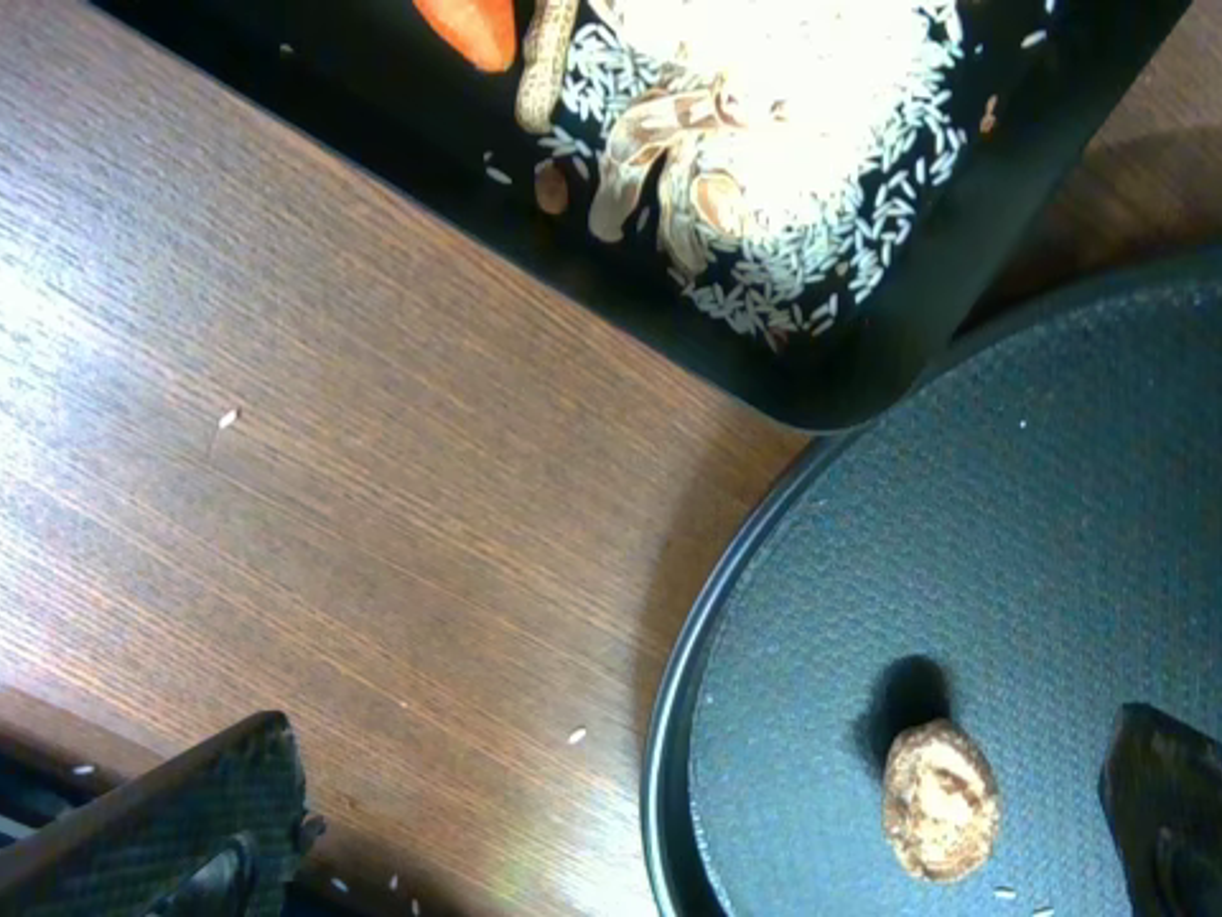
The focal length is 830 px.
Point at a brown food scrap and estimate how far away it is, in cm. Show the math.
Location: (938, 796)
Endpoints: (882, 801), (999, 801)
Span in pixels = 999 - 882 = 117 px
Physical span ≈ 3.7 cm
Distance from the camera = focal length · physical span / span in pixels = 830 · 3.7 / 117 = 26.2 cm
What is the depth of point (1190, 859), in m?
0.081
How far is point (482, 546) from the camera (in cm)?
24.8
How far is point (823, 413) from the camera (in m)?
0.203
